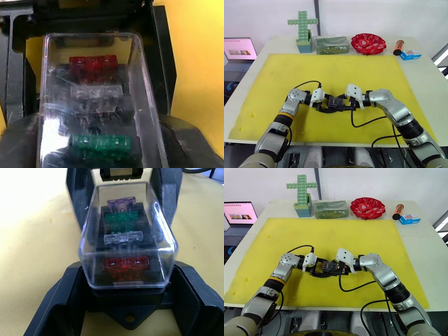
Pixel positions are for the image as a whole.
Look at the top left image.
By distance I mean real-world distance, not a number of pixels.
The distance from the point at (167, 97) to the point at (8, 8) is 7.8 cm.
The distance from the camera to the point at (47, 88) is 9.6 cm.
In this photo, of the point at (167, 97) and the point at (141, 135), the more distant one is the point at (167, 97).
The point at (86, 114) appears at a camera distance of 9.1 cm.
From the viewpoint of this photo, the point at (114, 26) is 13.6 cm away.
